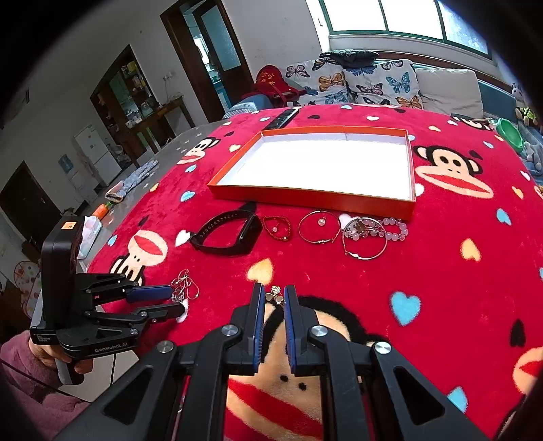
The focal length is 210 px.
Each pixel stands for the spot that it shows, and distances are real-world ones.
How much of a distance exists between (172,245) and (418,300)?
1.046 ft

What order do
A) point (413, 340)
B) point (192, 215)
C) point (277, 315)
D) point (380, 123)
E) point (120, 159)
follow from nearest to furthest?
point (413, 340) → point (277, 315) → point (192, 215) → point (380, 123) → point (120, 159)

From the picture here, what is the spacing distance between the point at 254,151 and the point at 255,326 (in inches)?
14.97

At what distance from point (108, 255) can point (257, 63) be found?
212.0 centimetres

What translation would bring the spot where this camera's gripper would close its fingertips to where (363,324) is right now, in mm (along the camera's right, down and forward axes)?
(76, 39, 23)

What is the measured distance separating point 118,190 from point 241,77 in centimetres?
239.8

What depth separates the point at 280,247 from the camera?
0.754ft

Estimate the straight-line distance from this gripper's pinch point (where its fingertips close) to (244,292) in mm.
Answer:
85

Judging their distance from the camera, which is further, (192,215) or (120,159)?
(120,159)

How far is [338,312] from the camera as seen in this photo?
6.53 inches

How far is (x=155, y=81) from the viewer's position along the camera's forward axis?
6.515 feet

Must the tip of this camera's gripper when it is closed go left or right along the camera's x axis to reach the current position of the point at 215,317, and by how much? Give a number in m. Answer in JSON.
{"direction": "left", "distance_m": 0.059}

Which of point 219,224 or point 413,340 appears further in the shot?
point 219,224

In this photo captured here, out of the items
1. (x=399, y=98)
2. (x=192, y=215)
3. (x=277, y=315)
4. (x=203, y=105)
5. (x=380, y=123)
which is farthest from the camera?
(x=203, y=105)

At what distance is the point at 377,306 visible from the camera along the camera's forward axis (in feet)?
0.516

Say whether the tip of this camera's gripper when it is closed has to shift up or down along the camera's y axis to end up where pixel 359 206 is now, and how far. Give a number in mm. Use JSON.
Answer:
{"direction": "up", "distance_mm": 68}

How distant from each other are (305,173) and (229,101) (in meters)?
2.868

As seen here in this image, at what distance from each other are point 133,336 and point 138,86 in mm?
3916

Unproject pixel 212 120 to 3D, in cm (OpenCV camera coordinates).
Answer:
(-78.8, -150.8, 238.3)

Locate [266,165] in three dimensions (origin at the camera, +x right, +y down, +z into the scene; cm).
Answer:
(-0.9, -12.3, 35.5)

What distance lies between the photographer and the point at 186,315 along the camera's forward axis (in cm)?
20.5

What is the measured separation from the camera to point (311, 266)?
204 mm

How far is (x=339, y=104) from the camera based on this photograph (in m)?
0.481

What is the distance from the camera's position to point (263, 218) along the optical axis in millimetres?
268

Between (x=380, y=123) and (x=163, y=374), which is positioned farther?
(x=380, y=123)

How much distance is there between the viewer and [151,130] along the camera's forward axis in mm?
2705

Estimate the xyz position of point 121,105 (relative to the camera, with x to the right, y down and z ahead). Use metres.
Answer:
(-3.227, -2.766, 2.921)
